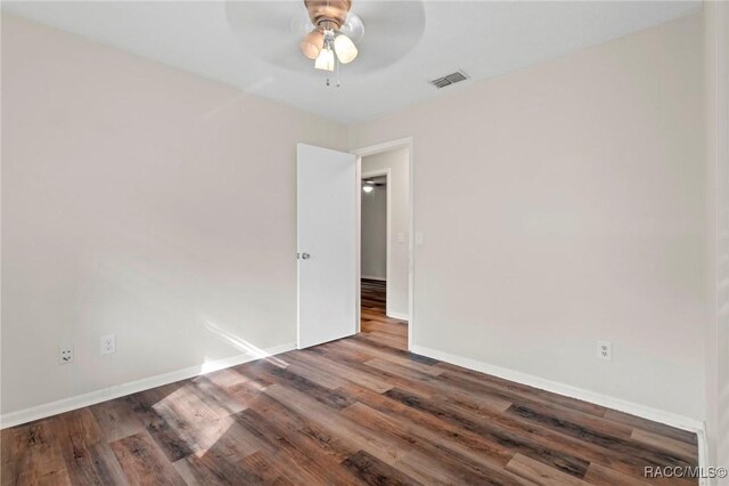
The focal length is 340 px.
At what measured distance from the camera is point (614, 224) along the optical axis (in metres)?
2.24

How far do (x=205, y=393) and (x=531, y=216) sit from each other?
2753mm

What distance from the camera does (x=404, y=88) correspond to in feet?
9.75

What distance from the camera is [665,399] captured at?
82.5 inches

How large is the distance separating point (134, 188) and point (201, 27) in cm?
119

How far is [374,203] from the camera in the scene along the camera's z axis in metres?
8.67

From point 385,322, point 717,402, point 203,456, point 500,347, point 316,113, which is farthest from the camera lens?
point 385,322

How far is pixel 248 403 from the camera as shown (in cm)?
234

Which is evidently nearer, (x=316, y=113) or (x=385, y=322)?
(x=316, y=113)

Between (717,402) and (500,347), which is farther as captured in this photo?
(500,347)

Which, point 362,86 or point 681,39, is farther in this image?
point 362,86

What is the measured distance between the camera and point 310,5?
1.80m

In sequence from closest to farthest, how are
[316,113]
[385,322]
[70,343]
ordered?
[70,343] < [316,113] < [385,322]

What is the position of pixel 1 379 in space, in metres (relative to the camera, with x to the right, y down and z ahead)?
(-2.11, 0.79, 1.99)

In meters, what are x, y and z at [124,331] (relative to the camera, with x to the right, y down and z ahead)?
(-1.70, 0.63, 2.44)

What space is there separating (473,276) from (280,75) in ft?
7.53

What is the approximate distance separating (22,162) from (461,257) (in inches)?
123

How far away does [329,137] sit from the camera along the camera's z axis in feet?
12.5

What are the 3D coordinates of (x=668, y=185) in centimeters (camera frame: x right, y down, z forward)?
(182, -34, 205)

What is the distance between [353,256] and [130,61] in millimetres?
2578

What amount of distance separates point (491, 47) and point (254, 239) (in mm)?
2424

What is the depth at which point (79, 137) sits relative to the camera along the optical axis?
2242mm

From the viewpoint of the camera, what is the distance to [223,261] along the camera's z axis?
2947mm
